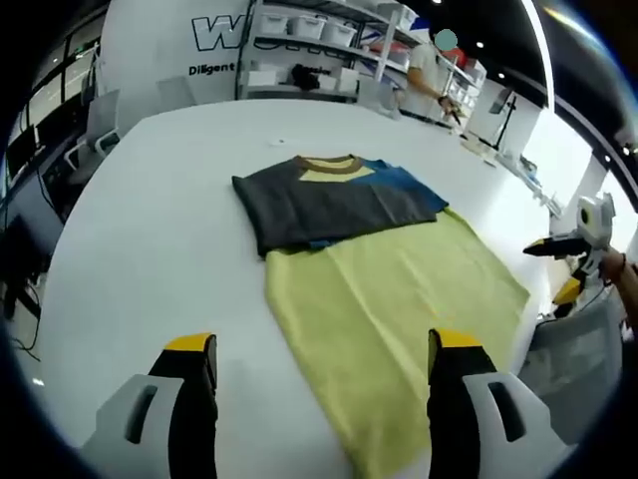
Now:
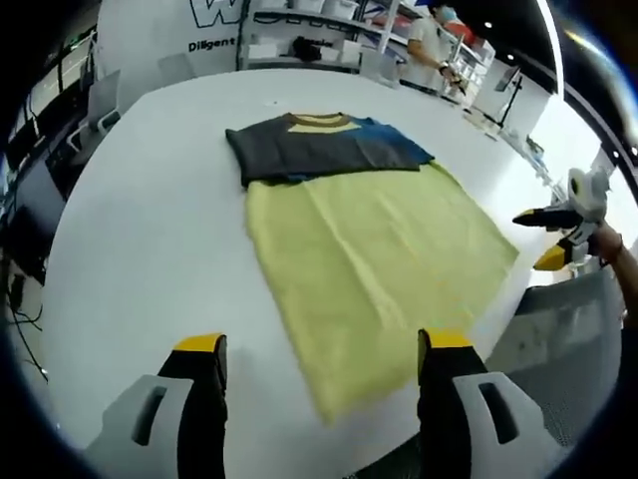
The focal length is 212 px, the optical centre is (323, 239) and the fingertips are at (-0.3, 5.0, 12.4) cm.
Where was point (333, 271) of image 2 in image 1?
[367, 353]
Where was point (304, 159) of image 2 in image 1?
[323, 218]
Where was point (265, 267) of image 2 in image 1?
[295, 349]
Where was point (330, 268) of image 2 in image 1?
[363, 350]
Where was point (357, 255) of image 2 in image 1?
[388, 332]
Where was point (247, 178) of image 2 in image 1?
[265, 246]
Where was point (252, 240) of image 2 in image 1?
[278, 324]
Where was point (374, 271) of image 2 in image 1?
[407, 348]
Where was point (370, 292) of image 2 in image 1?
[405, 370]
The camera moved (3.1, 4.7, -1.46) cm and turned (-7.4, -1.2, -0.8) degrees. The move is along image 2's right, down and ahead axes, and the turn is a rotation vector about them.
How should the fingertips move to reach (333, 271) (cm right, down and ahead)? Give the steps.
Match in image 1: (367, 353)
Lens distortion: too large to triangulate
Depth ≈ 18.3 cm
Right of the camera = (x − centre x) × depth / focal length = (333 − 323) × 18.3 / 212 = 0.9 cm
Down from the camera = (y − centre y) × depth / focal length = (271 − 239) × 18.3 / 212 = 2.8 cm
Offset = (right, down, depth) − fingertips = (0.9, 2.8, 18.3) − (-0.3, 5.0, 12.4) = (1.2, -2.2, 5.9) cm
Would the fingertips close on that exact spot? no
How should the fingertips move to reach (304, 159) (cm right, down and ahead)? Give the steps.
Match in image 1: (323, 218)
Lens distortion: too large to triangulate
Depth ≈ 26.8 cm
Right of the camera ≈ -2.6 cm
Down from the camera ≈ -10.7 cm
Offset = (right, down, depth) − fingertips = (-2.6, -10.7, 26.8) − (-0.3, 5.0, 12.4) = (-2.3, -15.7, 14.4) cm
Would the fingertips close on that exact spot? no
